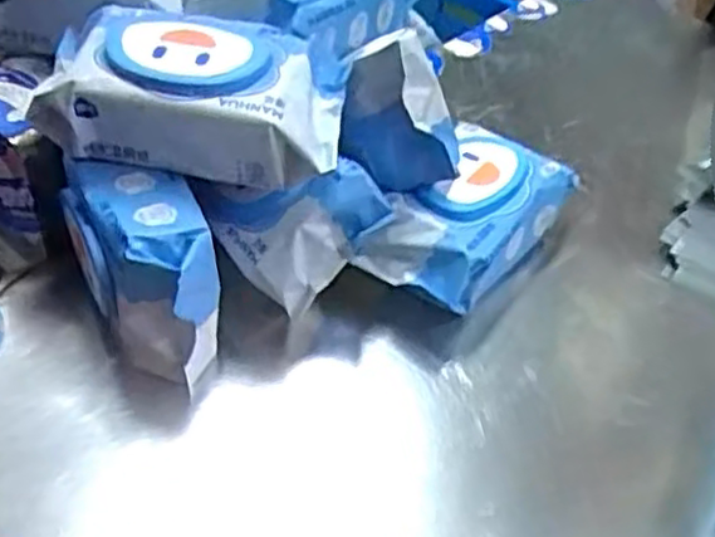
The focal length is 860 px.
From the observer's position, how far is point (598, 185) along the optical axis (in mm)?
794

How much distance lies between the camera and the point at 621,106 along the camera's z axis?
0.86 m

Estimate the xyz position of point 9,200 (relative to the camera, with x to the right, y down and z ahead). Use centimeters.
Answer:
(-26.2, -5.1, 62.9)

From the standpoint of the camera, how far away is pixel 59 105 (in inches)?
21.08

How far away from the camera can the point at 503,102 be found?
87.9 centimetres

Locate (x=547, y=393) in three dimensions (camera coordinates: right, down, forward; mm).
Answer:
(132, 88, 614)

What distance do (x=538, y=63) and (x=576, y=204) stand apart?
0.23 m

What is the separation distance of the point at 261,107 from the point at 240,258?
0.11 meters

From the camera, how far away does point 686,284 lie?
2.312 ft

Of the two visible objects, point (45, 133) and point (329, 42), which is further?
point (329, 42)

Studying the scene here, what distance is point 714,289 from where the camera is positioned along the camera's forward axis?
2.320ft

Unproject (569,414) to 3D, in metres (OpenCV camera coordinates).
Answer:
(0.146, 0.102, 0.603)

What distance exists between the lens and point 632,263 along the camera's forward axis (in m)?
0.72

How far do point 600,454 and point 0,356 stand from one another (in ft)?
1.34

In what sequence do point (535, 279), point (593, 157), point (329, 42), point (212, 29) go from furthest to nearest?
point (593, 157), point (535, 279), point (329, 42), point (212, 29)

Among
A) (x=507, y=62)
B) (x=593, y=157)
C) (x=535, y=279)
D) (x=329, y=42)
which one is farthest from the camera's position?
(x=507, y=62)

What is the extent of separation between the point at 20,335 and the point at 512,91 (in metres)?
0.55

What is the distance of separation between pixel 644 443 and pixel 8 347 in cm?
43.8

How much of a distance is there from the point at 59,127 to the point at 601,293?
0.42 meters

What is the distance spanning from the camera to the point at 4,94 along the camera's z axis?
61.0cm

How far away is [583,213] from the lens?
30.07 inches

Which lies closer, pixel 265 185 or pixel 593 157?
pixel 265 185
